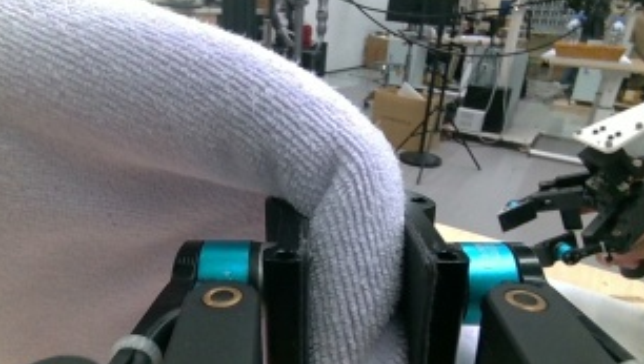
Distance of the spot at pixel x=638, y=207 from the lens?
17 inches
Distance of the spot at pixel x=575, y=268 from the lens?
24 inches
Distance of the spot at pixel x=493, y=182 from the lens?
107 inches
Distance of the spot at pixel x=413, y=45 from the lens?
150 inches
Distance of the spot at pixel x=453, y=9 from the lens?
137 inches
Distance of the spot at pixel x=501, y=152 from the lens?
130 inches
